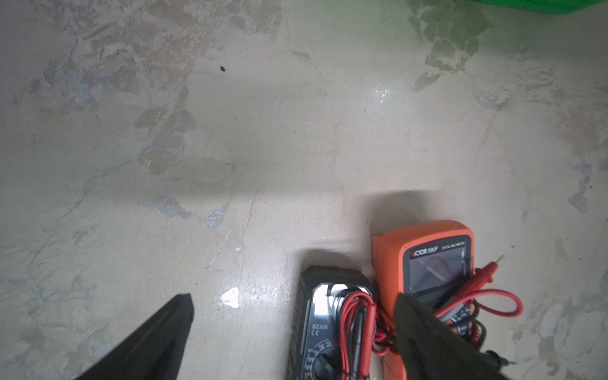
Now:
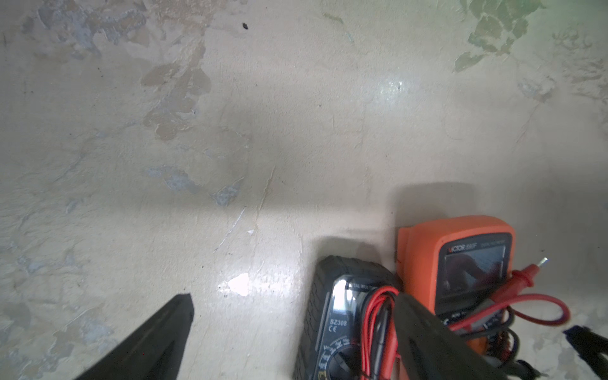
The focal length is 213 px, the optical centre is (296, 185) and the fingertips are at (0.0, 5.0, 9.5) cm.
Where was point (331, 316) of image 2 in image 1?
[313, 321]
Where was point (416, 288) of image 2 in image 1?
[388, 291]
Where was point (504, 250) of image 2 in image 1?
[464, 250]
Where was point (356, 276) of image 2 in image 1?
[333, 283]
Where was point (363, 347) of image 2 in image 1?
[342, 348]
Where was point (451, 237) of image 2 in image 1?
[413, 243]
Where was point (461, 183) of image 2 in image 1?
[429, 190]
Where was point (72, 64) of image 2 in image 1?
[73, 115]
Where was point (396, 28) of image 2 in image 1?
[358, 57]
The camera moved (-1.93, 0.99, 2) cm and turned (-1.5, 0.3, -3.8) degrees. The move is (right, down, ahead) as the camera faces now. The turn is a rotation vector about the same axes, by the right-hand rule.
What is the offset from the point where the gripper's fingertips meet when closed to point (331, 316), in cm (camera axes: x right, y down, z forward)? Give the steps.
Same point in image 1: (313, 321)
Lens distortion: small
Corrected for the turn = (313, 321) rotated by (1.5, -0.3, 3.8) degrees = (303, 314)
Parallax in x = 303 − 331 = -28 px
Pixels from centre = 303 − 296 = 7 px
Depth = (focal length × move right − pixels from centre × move ahead) ÷ parallax = (213 × (-1.93) − 7 × 2) ÷ (-28) = (-411.09 − 14) ÷ (-28) = -425.09 ÷ (-28) = 15.2 cm
Right of the camera ≈ 2.5 cm
Down from the camera ≈ 8.8 cm
Offset = (right, down, depth) − fingertips = (2.5, 8.8, 15.2) − (0.0, 5.0, 9.5) = (2.5, 3.8, 5.7) cm
Is that point where the fingertips would close? no
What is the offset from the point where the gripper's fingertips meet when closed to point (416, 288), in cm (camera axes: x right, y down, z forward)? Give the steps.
Same point in image 1: (388, 291)
Lens distortion: small
Corrected for the turn = (388, 291) rotated by (1.5, -0.3, 3.8) degrees = (379, 290)
Parallax in x = 379 − 416 = -37 px
Pixels from centre = 379 − 296 = 83 px
Depth = (focal length × move right − pixels from centre × move ahead) ÷ parallax = (213 × (-1.93) − 83 × 2) ÷ (-37) = (-411.09 − 166) ÷ (-37) = -577.09 ÷ (-37) = 15.6 cm
Right of the camera ≈ 8.9 cm
Down from the camera ≈ 7.1 cm
Offset = (right, down, depth) − fingertips = (8.9, 7.1, 15.6) − (0.0, 5.0, 9.5) = (8.9, 2.1, 6.1) cm
Is that point where the fingertips would close? no
